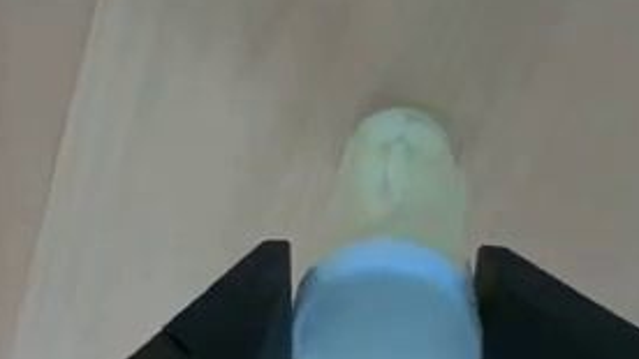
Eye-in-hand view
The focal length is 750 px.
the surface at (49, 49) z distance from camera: 0.15 meters
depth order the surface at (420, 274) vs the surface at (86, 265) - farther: The surface at (86, 265)
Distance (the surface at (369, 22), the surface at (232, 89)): 0.03 meters
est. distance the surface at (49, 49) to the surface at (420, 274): 0.10 meters
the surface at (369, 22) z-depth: 0.14 meters
